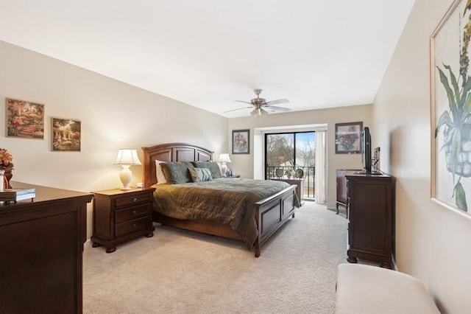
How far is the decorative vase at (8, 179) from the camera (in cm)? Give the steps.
Opposite edges: (8, 168), (8, 188)
True size ≈ 12.6 cm
Size in pixels = 188 - 168 = 20 px
Focal length ≈ 210 px
Distance from the camera = focal length * true size / size in pixels = 210 * 12.6 / 20 = 132.3 cm
